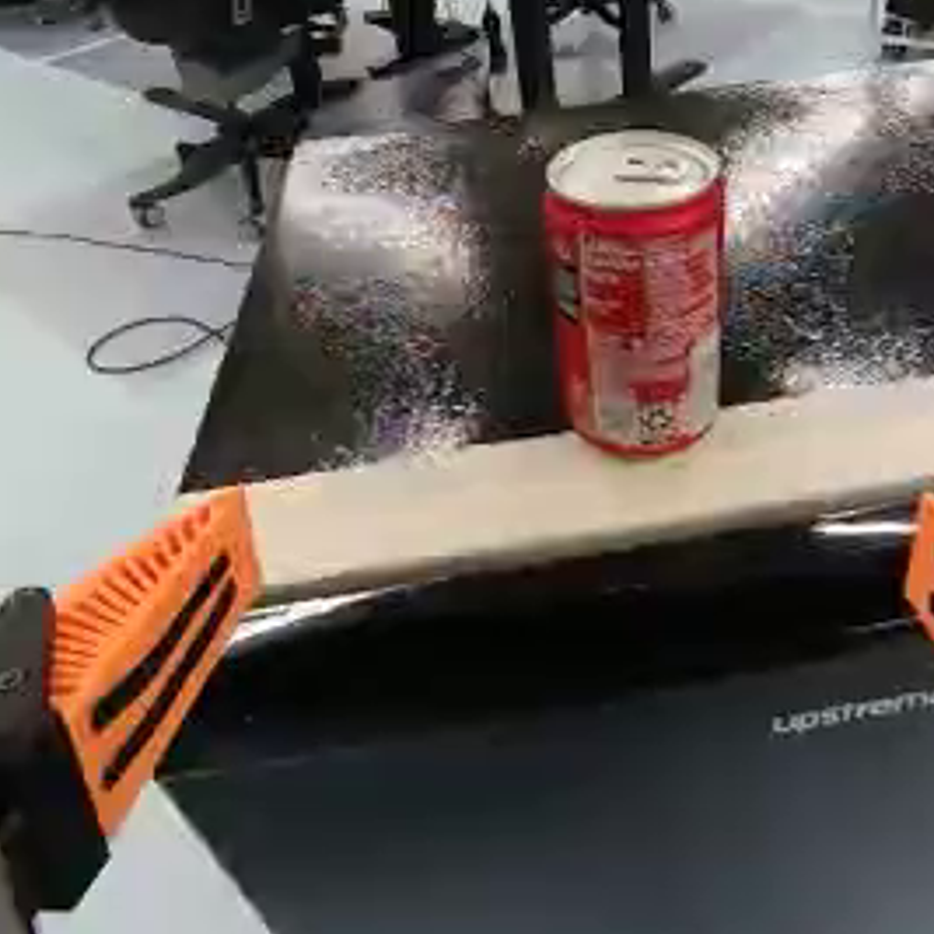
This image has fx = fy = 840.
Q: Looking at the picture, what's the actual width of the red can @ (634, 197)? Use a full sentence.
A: The red can @ (634, 197) has a width of 2.1 in.
